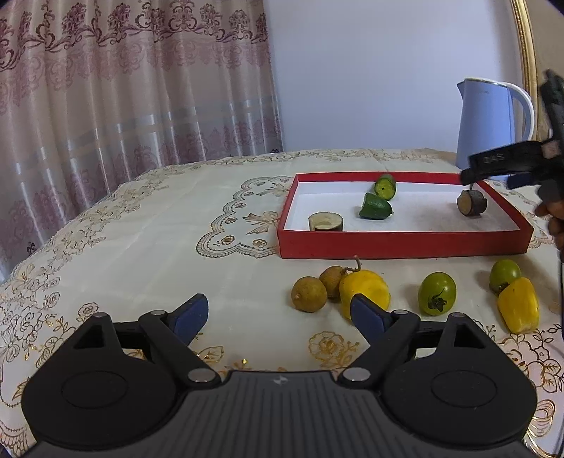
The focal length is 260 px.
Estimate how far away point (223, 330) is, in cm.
19.6
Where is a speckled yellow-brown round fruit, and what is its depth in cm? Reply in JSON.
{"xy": [308, 291], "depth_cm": 19.6}
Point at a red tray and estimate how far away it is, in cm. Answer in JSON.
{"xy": [392, 239], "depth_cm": 24.0}
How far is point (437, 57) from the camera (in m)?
0.861
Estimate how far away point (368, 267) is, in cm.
25.0
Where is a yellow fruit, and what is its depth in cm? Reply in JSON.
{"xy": [369, 283], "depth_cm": 18.8}
